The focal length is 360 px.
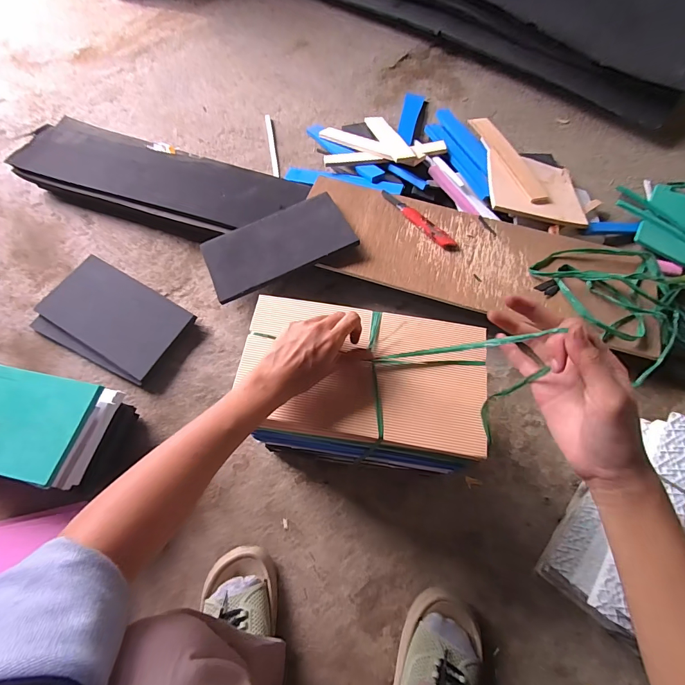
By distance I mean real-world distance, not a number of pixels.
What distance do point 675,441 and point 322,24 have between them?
1487mm

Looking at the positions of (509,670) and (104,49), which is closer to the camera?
(509,670)

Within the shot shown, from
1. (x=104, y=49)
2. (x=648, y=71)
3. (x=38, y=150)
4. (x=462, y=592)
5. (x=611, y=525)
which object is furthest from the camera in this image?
(x=104, y=49)

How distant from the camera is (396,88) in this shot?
3.491ft

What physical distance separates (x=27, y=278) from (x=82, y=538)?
0.781 meters

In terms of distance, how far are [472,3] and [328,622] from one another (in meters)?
1.560

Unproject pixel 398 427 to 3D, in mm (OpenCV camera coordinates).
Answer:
(62, 95, 403)

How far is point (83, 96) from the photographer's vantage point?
3.427 feet

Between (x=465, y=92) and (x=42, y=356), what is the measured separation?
4.047 ft

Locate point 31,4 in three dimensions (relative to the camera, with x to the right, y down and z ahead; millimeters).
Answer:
(-1108, -1204, 1294)

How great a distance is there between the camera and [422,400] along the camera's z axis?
0.404 m

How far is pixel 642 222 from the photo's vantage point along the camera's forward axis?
2.625ft

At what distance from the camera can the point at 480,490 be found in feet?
1.944

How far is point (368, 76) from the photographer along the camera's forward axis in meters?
1.089

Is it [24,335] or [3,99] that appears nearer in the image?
[24,335]

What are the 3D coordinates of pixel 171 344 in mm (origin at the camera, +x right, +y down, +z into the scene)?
(-319, 3, 678)

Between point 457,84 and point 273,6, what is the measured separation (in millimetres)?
735

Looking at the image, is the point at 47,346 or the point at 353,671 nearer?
the point at 353,671

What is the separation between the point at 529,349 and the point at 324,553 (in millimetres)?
448

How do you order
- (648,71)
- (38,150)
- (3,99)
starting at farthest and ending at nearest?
(3,99) → (648,71) → (38,150)

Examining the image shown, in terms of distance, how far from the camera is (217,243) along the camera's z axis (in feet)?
2.309

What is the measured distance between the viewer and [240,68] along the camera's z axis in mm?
1099

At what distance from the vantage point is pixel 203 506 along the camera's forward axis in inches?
22.59
